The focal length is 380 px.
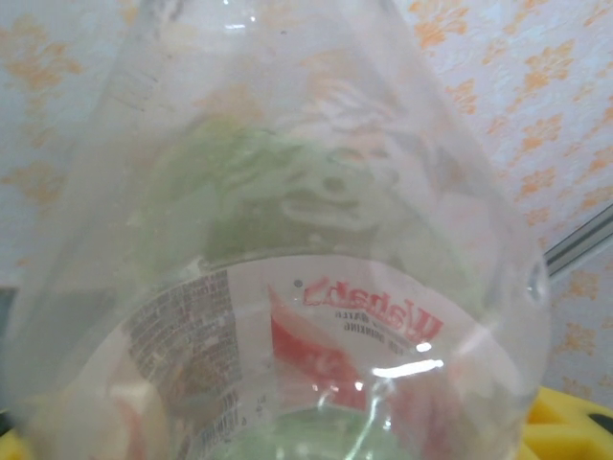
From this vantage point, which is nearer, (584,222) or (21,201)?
(21,201)

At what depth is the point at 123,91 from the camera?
0.28 m

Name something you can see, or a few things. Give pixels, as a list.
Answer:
- clear bottle [326,327]

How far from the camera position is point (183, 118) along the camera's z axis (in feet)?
0.93

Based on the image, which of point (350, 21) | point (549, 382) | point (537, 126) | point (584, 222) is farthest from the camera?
point (549, 382)

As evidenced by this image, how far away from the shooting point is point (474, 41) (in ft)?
1.08

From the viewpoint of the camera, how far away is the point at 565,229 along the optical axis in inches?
24.67

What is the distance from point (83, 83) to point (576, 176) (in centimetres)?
59.7

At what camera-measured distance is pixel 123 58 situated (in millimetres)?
272

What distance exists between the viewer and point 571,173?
510 mm

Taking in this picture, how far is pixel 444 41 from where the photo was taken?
1.057 feet

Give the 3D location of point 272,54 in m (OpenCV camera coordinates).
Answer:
(-0.022, -0.131, 0.278)

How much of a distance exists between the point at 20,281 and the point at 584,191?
757 millimetres

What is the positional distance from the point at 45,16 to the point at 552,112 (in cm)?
47.8

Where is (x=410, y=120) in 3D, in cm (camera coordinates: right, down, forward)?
(10.0, -10.2, 34.6)

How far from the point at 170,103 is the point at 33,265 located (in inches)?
9.78

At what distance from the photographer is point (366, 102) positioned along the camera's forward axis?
1.035 ft

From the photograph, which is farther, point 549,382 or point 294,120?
point 549,382
